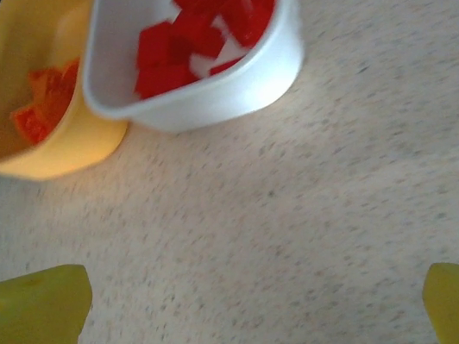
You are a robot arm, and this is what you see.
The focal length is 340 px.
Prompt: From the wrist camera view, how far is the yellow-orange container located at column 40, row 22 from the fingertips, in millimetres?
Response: About 443 millimetres from the yellow-orange container located at column 40, row 22.

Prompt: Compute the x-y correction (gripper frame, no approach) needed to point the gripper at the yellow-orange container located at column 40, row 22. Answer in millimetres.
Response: To center the yellow-orange container located at column 40, row 22 on the tool axis, the gripper moves 254 millimetres to the left and 38 millimetres up.

